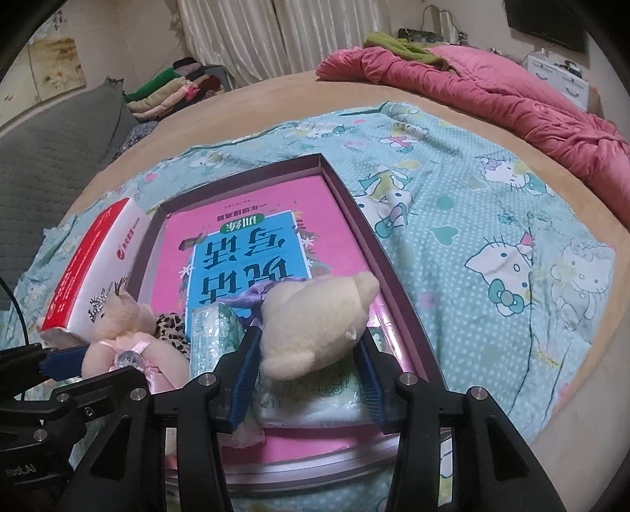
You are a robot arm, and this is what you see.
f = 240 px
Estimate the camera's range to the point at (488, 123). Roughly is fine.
Approximately 15 inches.
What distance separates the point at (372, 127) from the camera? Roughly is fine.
Approximately 15 inches.
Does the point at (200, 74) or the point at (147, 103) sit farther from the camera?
The point at (200, 74).
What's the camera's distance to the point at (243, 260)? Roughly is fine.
Approximately 9 inches.
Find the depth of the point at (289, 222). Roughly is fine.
Approximately 10 inches.
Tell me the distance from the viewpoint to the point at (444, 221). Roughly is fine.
Approximately 8 inches.
